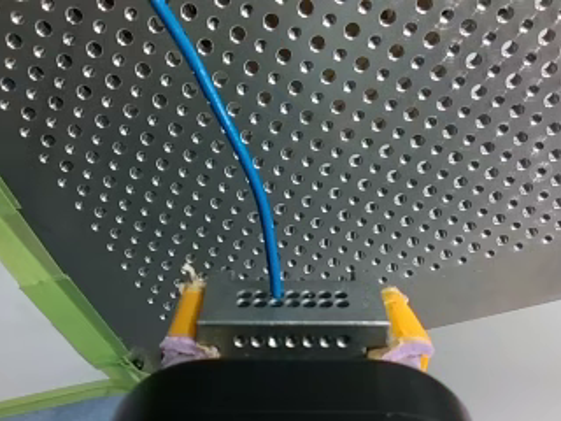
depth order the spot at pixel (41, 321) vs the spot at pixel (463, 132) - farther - the spot at pixel (41, 321)
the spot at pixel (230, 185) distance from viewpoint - 0.35 m
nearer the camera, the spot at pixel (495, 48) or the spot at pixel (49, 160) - the spot at pixel (495, 48)
